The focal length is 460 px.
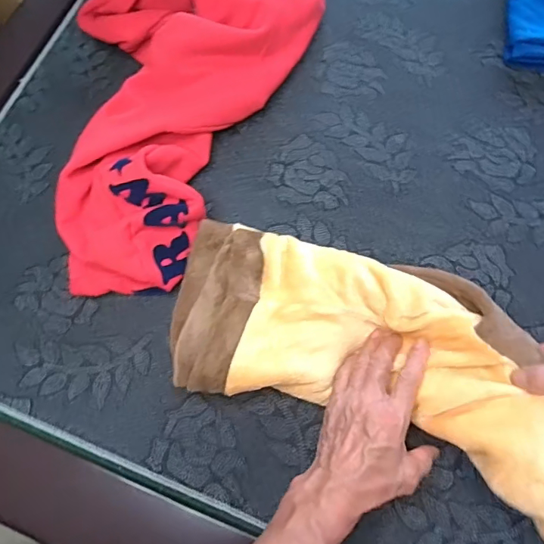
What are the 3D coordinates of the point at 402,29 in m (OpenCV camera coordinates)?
(0.179, -0.331, 0.603)

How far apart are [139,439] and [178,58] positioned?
0.413 m

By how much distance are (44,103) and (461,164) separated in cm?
54.1

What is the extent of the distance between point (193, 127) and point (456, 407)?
39.5cm

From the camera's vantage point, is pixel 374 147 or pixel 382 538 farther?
pixel 374 147

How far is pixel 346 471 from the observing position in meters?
0.392

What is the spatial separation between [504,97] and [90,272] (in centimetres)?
54.3

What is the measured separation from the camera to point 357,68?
59.3 centimetres

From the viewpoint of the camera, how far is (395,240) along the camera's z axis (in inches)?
21.02

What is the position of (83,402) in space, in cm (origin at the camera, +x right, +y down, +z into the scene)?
(-19.6, 13.4, 50.0)

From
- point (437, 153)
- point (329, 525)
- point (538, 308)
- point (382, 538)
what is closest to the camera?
point (329, 525)

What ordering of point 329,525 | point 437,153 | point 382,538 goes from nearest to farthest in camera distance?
point 329,525 → point 382,538 → point 437,153

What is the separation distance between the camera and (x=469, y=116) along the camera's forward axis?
566mm

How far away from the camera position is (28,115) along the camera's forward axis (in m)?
0.591

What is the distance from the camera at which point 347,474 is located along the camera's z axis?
1.284 ft

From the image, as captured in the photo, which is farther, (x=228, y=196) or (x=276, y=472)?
(x=228, y=196)

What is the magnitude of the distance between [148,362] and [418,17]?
1.860 ft

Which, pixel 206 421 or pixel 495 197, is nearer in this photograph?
pixel 206 421

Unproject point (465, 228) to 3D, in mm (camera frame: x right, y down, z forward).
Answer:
(226, -52, 536)

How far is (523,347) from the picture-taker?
0.400m

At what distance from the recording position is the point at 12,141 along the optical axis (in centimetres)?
58.2

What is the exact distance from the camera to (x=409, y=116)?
0.573m

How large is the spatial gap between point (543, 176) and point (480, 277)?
0.503 ft
